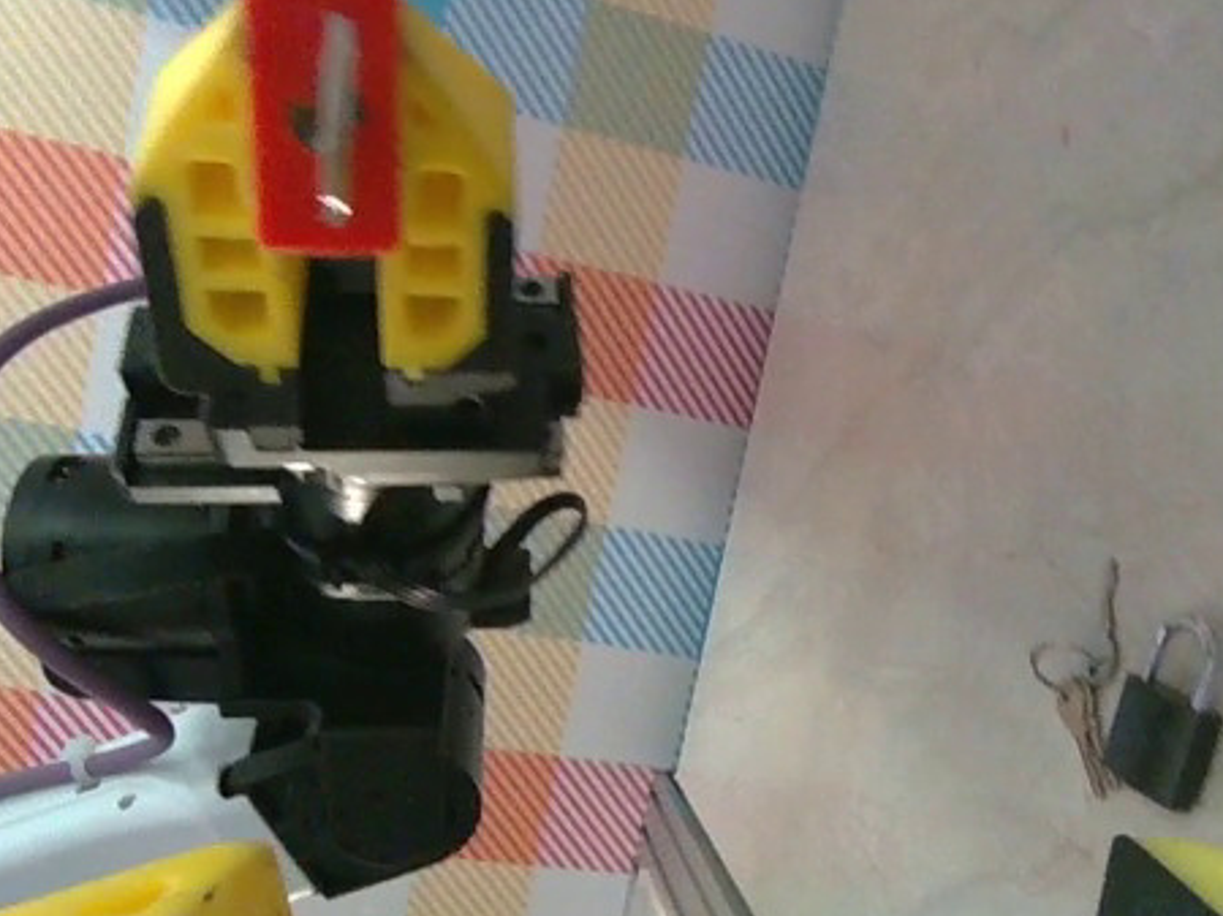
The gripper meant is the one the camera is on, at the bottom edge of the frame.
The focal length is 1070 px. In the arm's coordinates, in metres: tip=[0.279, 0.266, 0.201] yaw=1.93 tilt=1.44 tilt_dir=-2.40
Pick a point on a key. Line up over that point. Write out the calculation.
Key: at (330, 110)
Spot straight below the gripper: right of the picture
Gap right in the picture: about 0.000 m
Gap up in the picture: about 0.100 m
Picture right, in the arm's axes = (cos(yaw), sin(yaw)) = (cos(1.93), sin(1.93)) = (-0.352, 0.936)
Picture up, in the arm's axes = (-sin(yaw), cos(yaw)) = (-0.936, -0.352)
Move = gap right * picture right + gap up * picture up = 0.000 * (-0.352, 0.936) + 0.100 * (-0.936, -0.352) = (-0.094, -0.035) m
Goal = tip + move = (0.279, 0.266) + (-0.094, -0.035) = (0.185, 0.231) m
Length of the move = sqrt((-0.094)^2 + (-0.035)^2) = 0.100 m
Already lined up (within 0.02 m)? 0.100 >= 0.02, so no
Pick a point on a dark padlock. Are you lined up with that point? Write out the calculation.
Dark padlock: at (1167, 721)
Spot straight below the gripper: right of the picture
Gap right in the picture: about -0.116 m
Gap up in the picture: about 0.107 m
Picture right, in the arm's axes = (cos(yaw), sin(yaw)) = (cos(1.93), sin(1.93)) = (-0.352, 0.936)
Picture up, in the arm's axes = (-sin(yaw), cos(yaw)) = (-0.936, -0.352)
Move = gap right * picture right + gap up * picture up = -0.116 * (-0.352, 0.936) + 0.107 * (-0.936, -0.352) = (-0.059, -0.146) m
Goal = tip + move = (0.279, 0.266) + (-0.059, -0.146) = (0.220, 0.120) m
Length of the move = sqrt((-0.059)^2 + (-0.146)^2) = 0.157 m
Lined up (within 0.02 m)? 0.157 >= 0.02, so no
